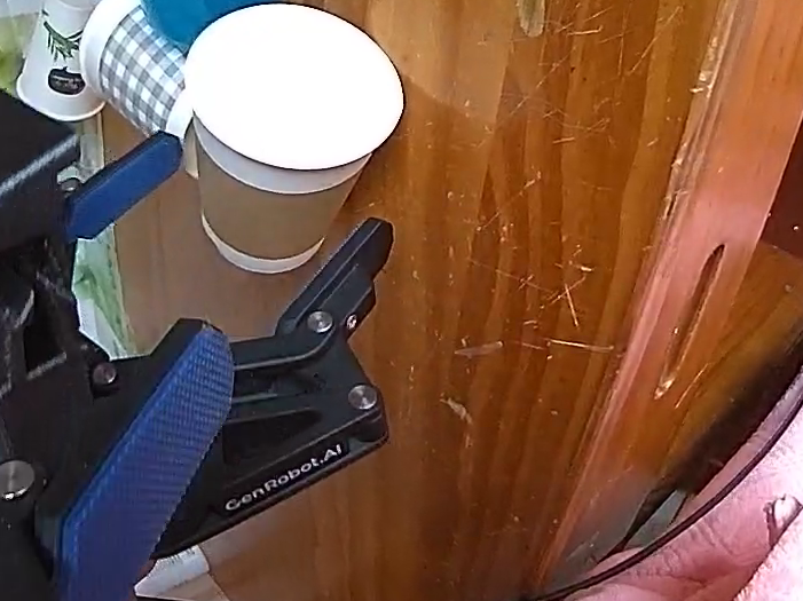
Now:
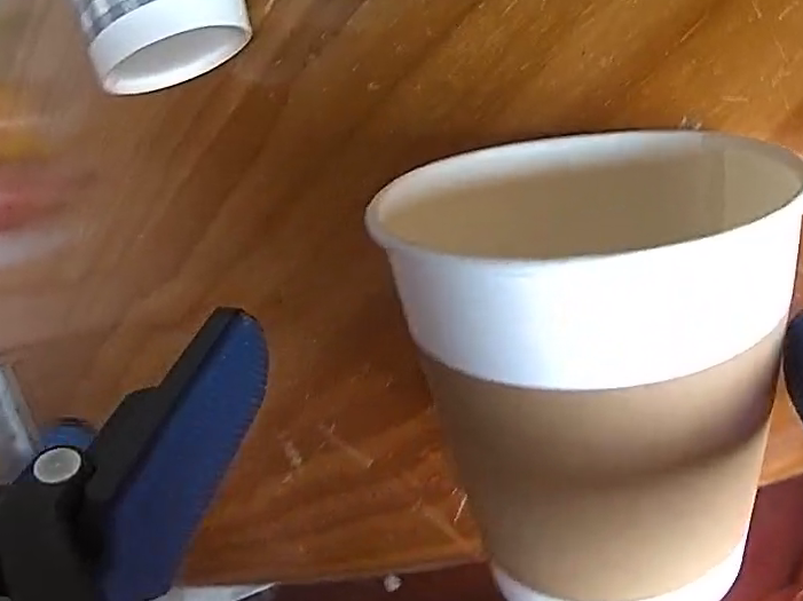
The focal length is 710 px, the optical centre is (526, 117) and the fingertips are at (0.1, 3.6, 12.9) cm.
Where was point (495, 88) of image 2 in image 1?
out of view
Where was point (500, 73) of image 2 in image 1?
out of view
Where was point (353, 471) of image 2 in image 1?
[498, 365]
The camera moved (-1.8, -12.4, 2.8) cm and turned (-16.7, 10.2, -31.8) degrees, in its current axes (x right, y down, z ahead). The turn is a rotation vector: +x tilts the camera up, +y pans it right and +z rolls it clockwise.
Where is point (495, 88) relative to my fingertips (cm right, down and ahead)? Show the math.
In image 1: out of view, so can't triangulate
Depth by eye: about 16.5 cm
Right of the camera = (x - centre x) * depth / focal length = (495 - 526) * 16.5 / 710 = -0.7 cm
Down from the camera = (y - centre y) * depth / focal length = (88 - 117) * 16.5 / 710 = -0.7 cm
Offset = (right, down, depth) - fingertips = (-0.7, -0.7, 16.5) - (0.1, 3.6, 12.9) = (-0.8, -4.3, 3.6) cm
Between the fingers? no
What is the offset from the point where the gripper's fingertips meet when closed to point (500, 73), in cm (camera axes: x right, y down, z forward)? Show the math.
In image 1: out of view, so can't triangulate
Depth by eye: about 16.4 cm
Right of the camera = (x - centre x) * depth / focal length = (500 - 526) * 16.4 / 710 = -0.6 cm
Down from the camera = (y - centre y) * depth / focal length = (73 - 117) * 16.4 / 710 = -1.0 cm
Offset = (right, down, depth) - fingertips = (-0.6, -1.0, 16.4) - (0.1, 3.6, 12.9) = (-0.7, -4.6, 3.5) cm
Between the fingers? no
